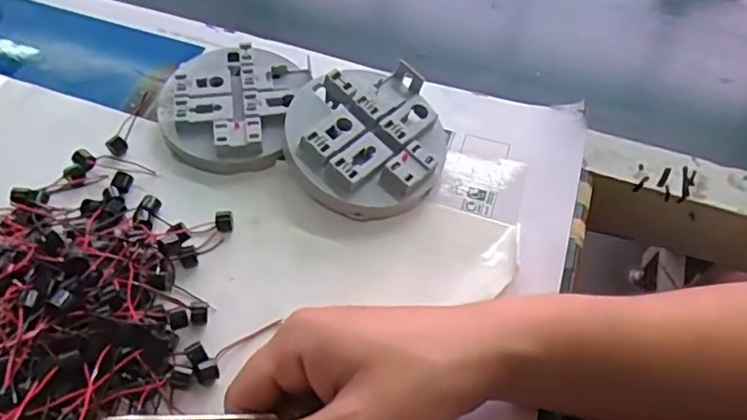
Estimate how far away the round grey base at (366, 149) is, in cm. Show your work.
Edge pixels: (283, 143), (448, 143)
Actual size ≈ 10.6 cm
Size in the image = 448 − 283 = 165 px
Focal length ≈ 600 px
Distance from the camera = focal length × actual size / size in the image = 600 × 10.6 / 165 = 38.5 cm
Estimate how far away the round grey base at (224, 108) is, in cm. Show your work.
Edge pixels: (167, 80), (311, 79)
Actual size ≈ 9.9 cm
Size in the image = √((311 − 167)² + (80 − 79)²) = 144 px
Distance from the camera = focal length × actual size / size in the image = 600 × 9.9 / 144 = 41.2 cm
